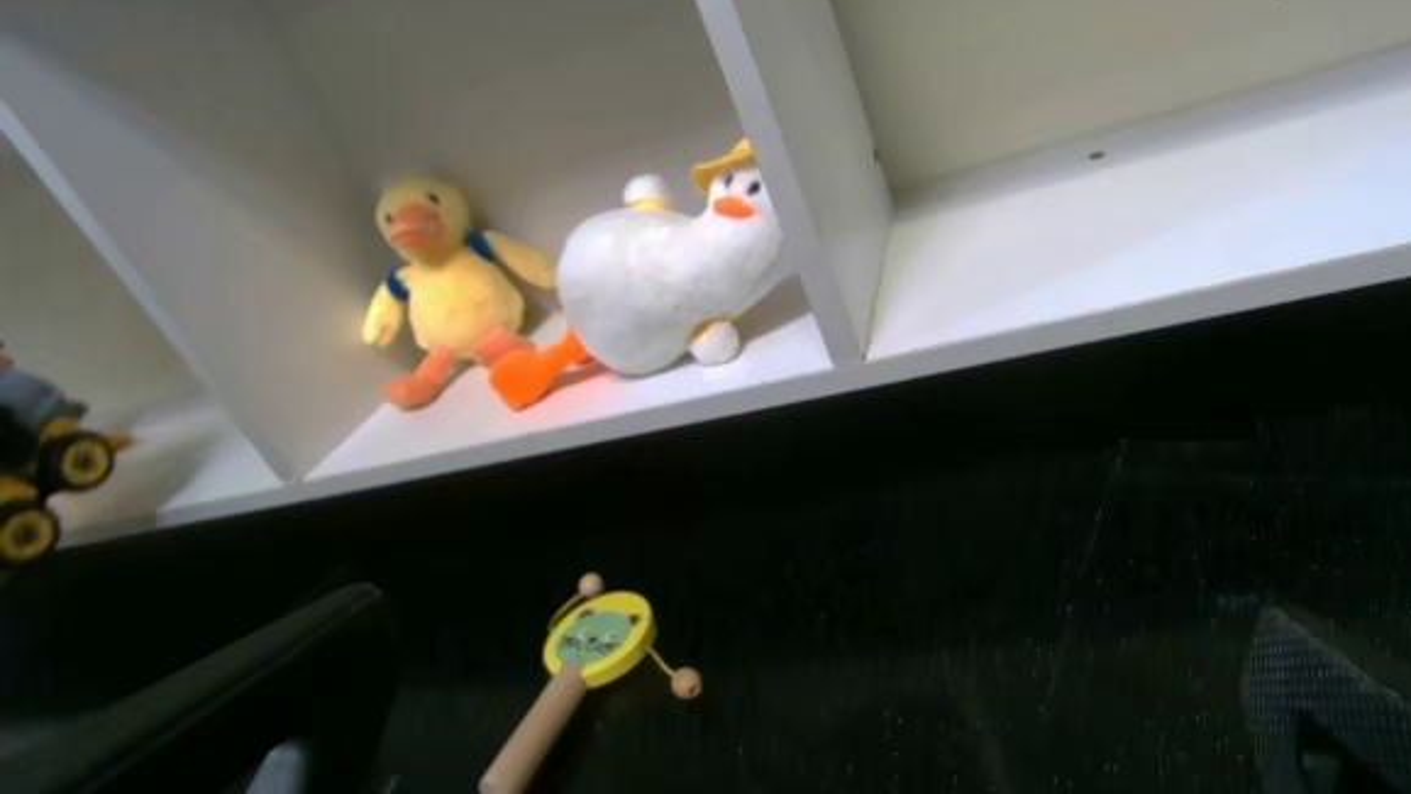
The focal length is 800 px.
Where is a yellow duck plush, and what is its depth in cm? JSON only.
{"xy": [452, 289], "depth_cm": 45.9}
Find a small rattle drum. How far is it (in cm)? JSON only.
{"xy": [599, 626], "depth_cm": 36.1}
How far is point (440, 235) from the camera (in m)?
0.456
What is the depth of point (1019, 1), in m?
0.431
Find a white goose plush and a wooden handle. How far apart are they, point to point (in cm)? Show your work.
White goose plush: at (665, 272), depth ≈ 34.3 cm
Wooden handle: at (523, 753), depth ≈ 30.4 cm
Gap across the image ≈ 19.4 cm
Depth gap = 34.3 - 30.4 = 3.9 cm
Straight-line distance = √(gap across the image² + depth gap²) = √(19.4² + 3.9²) = 19.8 cm
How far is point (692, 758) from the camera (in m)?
0.295
